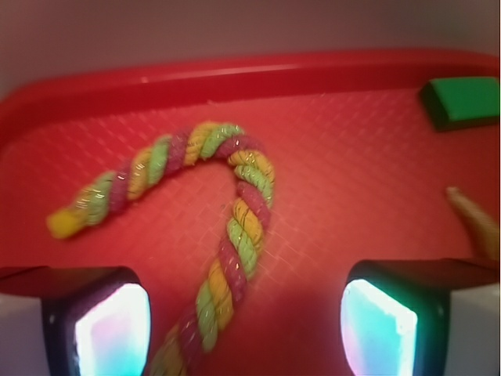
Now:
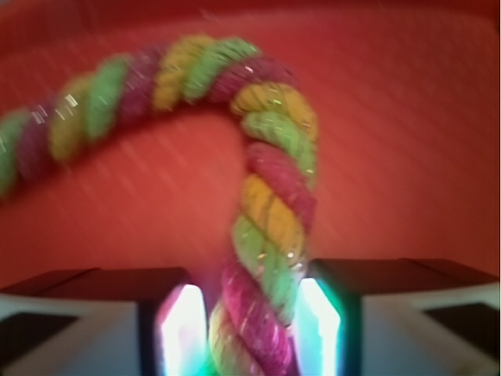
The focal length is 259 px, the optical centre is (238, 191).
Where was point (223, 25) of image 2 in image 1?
[222, 106]
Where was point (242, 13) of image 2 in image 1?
[234, 98]
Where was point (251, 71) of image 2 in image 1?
[237, 144]
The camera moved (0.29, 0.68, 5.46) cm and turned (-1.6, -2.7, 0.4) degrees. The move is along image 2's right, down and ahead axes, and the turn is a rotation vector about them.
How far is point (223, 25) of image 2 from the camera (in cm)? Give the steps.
In image 1: (222, 106)
Lens distortion: too large to triangulate
Depth ≈ 8.8 cm
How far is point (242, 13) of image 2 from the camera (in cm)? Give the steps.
In image 1: (234, 98)
Lens distortion: too large to triangulate
Depth ≈ 8.9 cm
